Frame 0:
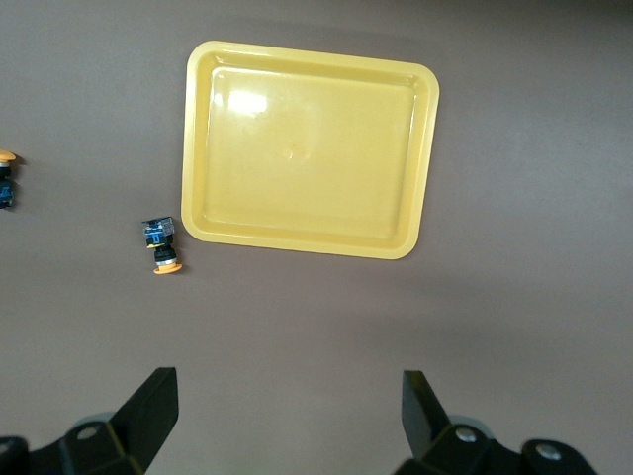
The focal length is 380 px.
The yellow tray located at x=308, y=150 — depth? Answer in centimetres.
54.4 centimeters
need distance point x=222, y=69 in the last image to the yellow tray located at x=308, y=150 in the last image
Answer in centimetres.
16.0 centimeters
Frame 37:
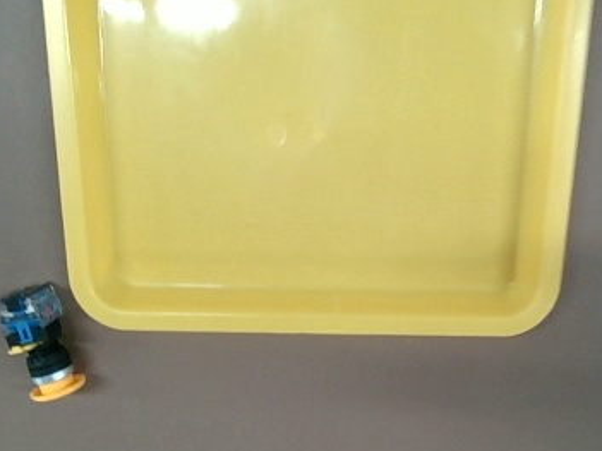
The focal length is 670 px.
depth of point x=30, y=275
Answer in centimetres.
48.7 centimeters
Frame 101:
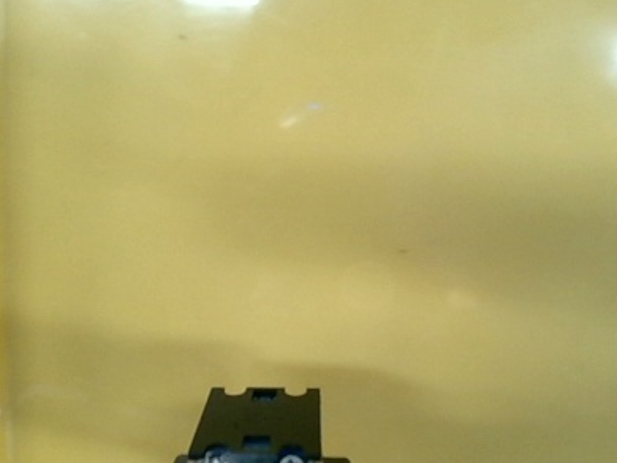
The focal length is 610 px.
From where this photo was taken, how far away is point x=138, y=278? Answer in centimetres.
19.1 centimeters
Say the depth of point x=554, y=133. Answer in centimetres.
17.5 centimeters
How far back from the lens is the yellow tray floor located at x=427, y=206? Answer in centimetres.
18.2 centimeters
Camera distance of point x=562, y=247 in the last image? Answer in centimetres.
18.3 centimeters
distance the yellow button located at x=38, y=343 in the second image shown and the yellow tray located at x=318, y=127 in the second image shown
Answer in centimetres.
24.2 centimeters
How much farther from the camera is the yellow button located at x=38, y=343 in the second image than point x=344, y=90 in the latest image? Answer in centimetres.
28.7 centimeters
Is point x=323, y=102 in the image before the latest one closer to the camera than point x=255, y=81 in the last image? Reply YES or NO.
NO
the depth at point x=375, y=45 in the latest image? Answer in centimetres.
17.2 centimeters
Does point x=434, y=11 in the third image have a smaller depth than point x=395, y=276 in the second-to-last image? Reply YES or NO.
YES
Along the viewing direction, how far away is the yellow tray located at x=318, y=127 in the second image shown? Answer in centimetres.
45.7 centimeters
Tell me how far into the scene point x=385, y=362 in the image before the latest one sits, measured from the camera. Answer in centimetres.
48.2 centimeters
